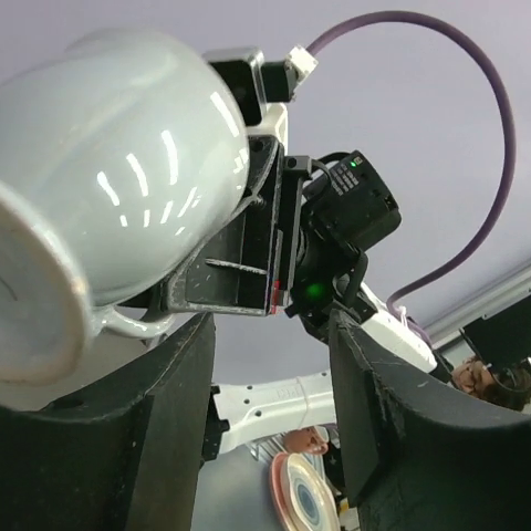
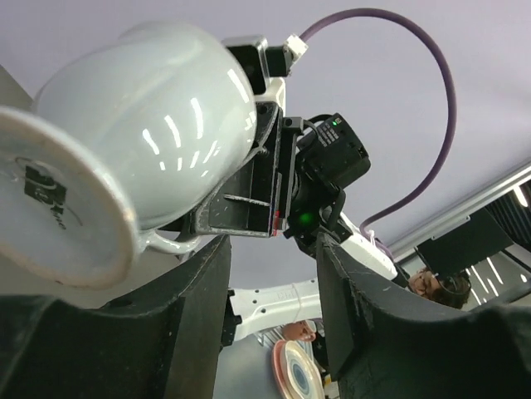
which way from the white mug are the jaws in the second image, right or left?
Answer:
right
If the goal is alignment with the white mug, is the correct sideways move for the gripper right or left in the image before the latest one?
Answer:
left
